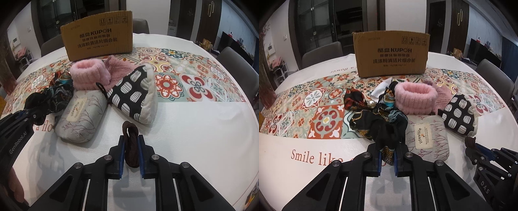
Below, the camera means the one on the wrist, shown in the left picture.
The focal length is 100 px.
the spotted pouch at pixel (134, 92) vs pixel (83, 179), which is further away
spotted pouch at pixel (134, 92)
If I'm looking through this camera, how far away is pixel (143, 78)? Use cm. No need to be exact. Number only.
13
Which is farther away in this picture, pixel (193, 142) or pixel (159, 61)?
pixel (159, 61)
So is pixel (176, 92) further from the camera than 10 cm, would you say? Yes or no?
Yes
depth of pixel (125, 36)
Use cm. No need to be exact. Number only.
24
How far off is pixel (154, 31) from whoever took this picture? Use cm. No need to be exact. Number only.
106
